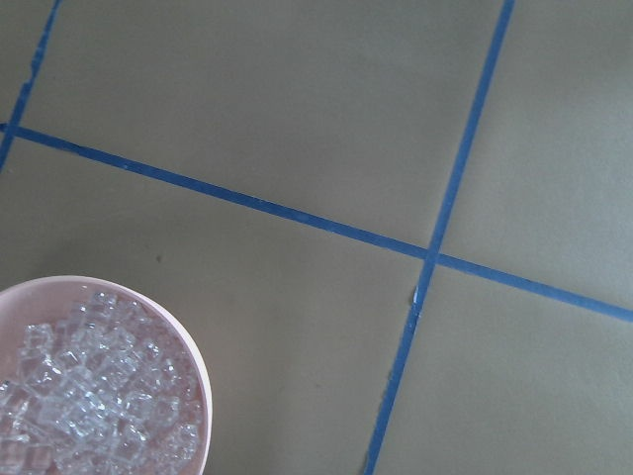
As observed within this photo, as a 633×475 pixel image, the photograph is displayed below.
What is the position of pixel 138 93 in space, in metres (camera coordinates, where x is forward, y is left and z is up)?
(0.423, 0.165, 0.132)

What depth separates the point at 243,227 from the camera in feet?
1.359

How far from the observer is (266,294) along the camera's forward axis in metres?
0.410

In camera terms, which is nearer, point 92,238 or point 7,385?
point 7,385

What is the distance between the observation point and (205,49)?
425mm

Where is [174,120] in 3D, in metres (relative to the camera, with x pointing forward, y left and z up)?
(0.421, 0.132, 0.107)

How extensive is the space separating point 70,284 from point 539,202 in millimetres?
395

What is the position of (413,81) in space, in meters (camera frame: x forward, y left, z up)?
(0.422, -0.089, 0.143)

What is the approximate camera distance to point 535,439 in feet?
1.312

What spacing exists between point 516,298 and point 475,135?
15.2 cm

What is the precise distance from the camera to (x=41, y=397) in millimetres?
361

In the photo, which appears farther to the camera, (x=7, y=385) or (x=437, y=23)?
(x=437, y=23)

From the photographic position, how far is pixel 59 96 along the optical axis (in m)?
0.423

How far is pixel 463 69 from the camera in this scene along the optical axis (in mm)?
423

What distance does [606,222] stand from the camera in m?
0.413

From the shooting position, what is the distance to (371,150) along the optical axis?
418 mm

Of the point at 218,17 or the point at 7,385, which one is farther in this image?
the point at 218,17

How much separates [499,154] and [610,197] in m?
0.107

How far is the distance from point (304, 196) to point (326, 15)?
0.172m

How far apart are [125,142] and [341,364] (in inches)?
11.08

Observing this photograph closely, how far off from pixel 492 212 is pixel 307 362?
8.43 inches
